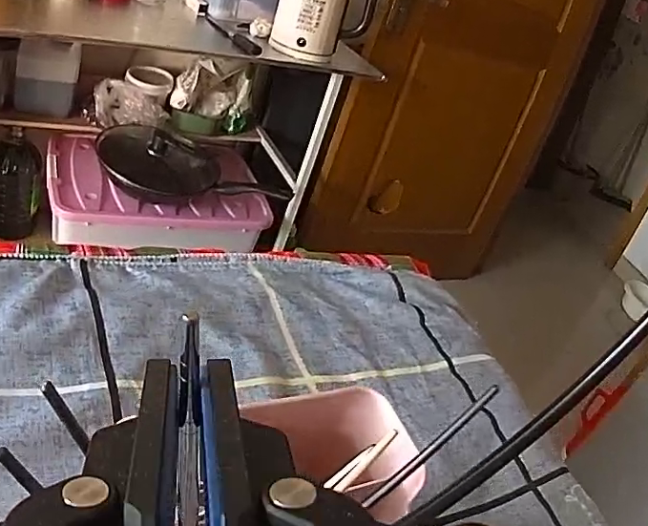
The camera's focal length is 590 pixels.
> In this photo, does the surface at (505, 413) lie less than 40 cm from the point the shot was taken from?
Nope
> the surface at (287, 74) further than 200 cm from cam
Nope
> What is the depth value of the surface at (137, 493)? In centimeters, please. Digits only.
7.9
> What's the depth of the surface at (512, 517) in this frame? In centimeters, please. Digits only.
44.7
> Any idea how far the surface at (505, 413) is from the surface at (436, 168)? In centimeters, please. Digits only.
129.0
> how far the surface at (512, 517) from the surface at (642, 147)
In centimeters, please. Digits only.
394.6
> The surface at (436, 168) — depth? In centimeters, please. Digits only.
175.3
> Which object, the surface at (337, 497) or the surface at (642, 147), has more distance to the camera?
surface at (642, 147)
